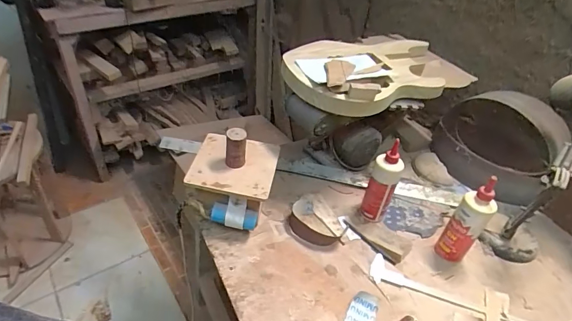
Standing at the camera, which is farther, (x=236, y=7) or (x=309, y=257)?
(x=236, y=7)

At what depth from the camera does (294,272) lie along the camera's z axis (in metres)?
0.838

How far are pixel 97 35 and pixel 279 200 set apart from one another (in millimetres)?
916

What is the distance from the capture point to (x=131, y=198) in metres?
1.816

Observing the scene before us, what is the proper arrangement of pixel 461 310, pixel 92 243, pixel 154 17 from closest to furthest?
pixel 461 310
pixel 154 17
pixel 92 243

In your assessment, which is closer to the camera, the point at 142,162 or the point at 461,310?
the point at 461,310

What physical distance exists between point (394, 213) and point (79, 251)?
4.456 ft

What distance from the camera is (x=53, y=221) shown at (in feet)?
5.079

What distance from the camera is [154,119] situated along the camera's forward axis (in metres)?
1.875

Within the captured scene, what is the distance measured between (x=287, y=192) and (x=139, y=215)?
1024mm

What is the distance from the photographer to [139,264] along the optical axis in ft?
5.144

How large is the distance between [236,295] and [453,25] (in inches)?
43.34

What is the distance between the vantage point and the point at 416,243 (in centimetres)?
95.0

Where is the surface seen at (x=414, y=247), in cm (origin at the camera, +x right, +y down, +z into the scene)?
(31.5, 21.5, 93.8)

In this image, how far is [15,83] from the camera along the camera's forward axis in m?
1.579

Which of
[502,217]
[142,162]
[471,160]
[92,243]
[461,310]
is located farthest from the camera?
[142,162]

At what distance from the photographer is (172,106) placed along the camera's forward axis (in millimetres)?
1903

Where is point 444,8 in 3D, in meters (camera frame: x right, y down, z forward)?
(0.515, -0.500, 1.230)

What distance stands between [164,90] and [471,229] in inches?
57.49

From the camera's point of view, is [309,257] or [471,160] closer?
[309,257]

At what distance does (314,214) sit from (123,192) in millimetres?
1263

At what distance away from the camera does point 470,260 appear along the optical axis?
92.7cm

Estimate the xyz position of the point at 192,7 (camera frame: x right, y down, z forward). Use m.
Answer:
(-0.389, -0.633, 1.468)
